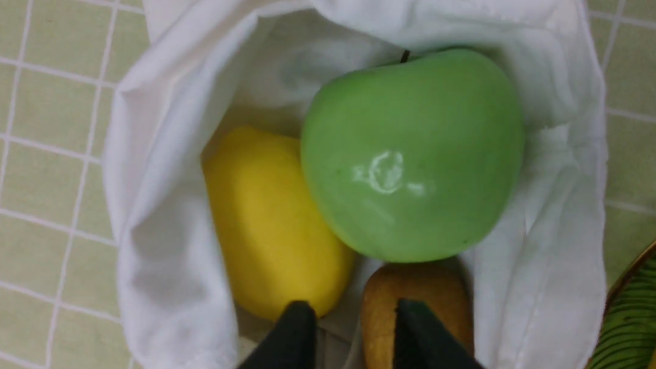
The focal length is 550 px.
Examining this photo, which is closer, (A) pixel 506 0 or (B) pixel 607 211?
(A) pixel 506 0

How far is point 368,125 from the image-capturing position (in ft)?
0.579

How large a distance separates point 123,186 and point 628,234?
0.215 m

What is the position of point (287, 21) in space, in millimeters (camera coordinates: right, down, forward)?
(-15, -61, 208)

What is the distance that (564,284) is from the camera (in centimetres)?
16.4

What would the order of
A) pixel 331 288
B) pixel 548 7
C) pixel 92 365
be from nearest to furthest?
pixel 548 7 < pixel 331 288 < pixel 92 365

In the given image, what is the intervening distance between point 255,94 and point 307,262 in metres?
0.075

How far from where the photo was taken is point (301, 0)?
0.169m

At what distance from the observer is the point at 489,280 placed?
212mm

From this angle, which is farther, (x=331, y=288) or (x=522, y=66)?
(x=331, y=288)

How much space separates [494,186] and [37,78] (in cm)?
24.7

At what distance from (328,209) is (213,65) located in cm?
6.2

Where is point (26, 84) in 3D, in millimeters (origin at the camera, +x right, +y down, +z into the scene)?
(-160, -53, 299)

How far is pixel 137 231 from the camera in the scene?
18.1cm

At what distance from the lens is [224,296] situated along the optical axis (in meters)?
0.195

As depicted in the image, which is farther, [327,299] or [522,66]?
[327,299]

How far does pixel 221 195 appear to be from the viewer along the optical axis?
0.215 metres

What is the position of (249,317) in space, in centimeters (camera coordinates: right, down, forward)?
(-3.2, 5.3, 21.8)

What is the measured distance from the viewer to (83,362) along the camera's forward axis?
29.7 centimetres

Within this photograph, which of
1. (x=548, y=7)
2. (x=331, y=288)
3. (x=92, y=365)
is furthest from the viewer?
(x=92, y=365)

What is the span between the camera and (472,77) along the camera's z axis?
0.177 meters

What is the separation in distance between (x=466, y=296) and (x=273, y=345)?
5.76 inches

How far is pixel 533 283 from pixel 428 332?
0.090 meters
